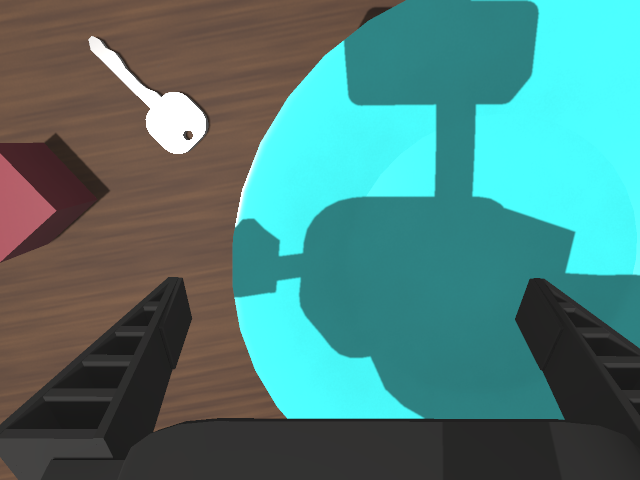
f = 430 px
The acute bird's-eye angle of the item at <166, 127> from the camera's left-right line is 46°.
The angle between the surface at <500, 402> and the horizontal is 20°.
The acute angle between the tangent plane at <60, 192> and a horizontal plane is 90°.
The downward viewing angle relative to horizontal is 77°.
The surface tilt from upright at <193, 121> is 90°.
